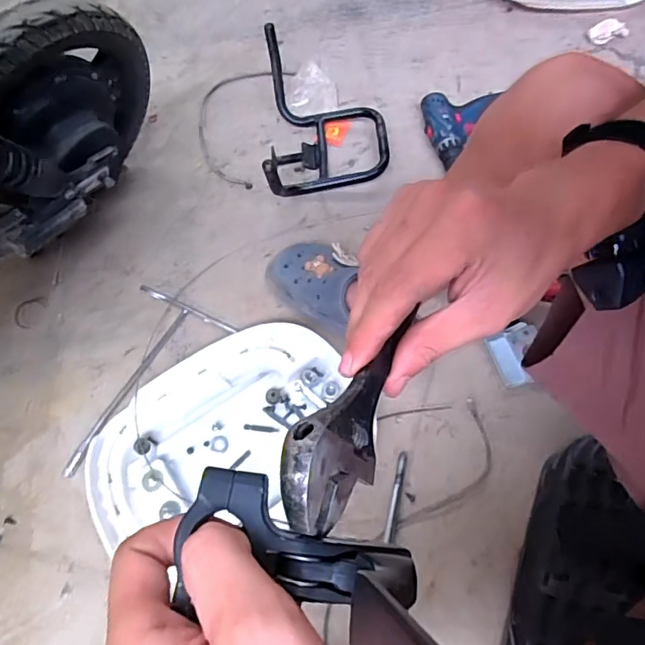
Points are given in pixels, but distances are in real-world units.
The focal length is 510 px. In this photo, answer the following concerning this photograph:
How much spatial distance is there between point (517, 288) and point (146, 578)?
193 mm

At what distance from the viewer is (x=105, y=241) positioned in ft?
2.795

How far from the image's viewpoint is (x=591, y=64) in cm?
35.6

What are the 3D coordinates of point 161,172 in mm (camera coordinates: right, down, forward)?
(-294, -274, 908)

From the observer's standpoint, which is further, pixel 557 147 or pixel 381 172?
pixel 381 172

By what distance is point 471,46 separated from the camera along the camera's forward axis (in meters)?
1.046

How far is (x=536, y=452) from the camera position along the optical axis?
2.246ft

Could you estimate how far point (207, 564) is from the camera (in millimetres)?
167

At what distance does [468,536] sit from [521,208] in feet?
1.760

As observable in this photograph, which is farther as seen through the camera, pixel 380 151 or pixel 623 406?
pixel 380 151

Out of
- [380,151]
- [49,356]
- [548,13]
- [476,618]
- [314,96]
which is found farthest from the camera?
[548,13]

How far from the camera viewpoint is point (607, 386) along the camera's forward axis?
39.3 cm

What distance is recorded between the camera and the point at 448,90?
0.982 m

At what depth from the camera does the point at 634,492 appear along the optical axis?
409 millimetres

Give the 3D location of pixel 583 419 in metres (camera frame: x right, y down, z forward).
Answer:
(0.204, 0.075, 0.414)

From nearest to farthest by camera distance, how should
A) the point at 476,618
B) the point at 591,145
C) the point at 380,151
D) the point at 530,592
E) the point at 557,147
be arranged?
the point at 591,145
the point at 557,147
the point at 530,592
the point at 476,618
the point at 380,151

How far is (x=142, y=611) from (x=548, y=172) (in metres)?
0.274

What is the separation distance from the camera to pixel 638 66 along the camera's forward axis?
101.9cm

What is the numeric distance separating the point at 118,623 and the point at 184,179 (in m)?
0.823

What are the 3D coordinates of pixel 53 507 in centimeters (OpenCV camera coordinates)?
(-34.6, 23.6, 66.3)

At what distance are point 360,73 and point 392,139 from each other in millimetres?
179

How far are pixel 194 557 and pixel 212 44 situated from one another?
114.1 centimetres

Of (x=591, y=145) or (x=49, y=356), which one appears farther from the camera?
(x=49, y=356)
